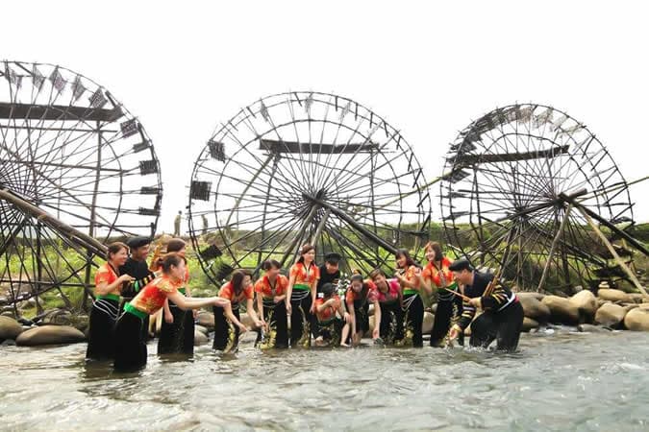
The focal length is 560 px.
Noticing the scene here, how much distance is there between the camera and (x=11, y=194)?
1184cm

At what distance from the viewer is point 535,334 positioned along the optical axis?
11883 millimetres

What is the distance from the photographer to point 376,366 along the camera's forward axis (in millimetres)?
6785

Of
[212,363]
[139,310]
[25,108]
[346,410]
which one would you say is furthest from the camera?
[25,108]

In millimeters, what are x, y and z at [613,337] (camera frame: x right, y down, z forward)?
(5652, 2375, 10914)

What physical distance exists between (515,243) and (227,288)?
45.8 ft

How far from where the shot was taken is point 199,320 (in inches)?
534

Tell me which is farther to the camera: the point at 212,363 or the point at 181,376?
the point at 212,363

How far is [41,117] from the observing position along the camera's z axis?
44.7ft

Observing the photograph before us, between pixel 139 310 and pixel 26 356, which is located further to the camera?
pixel 26 356

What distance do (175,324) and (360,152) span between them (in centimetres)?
910

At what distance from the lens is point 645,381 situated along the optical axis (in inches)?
219

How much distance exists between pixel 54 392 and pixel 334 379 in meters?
2.64

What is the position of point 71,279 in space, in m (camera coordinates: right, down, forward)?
(-8.77, 2.22, 19.39)

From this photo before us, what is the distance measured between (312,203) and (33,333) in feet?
23.3

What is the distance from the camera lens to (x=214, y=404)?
4535 millimetres

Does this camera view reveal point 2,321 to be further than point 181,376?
Yes

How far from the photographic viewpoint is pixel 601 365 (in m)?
6.84

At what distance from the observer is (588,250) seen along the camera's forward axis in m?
19.2

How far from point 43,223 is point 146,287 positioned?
7.77 metres

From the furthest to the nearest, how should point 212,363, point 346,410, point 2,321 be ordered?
point 2,321
point 212,363
point 346,410

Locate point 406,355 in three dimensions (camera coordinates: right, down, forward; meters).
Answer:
(1.15, 1.98, 7.89)

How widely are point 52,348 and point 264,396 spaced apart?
689 cm
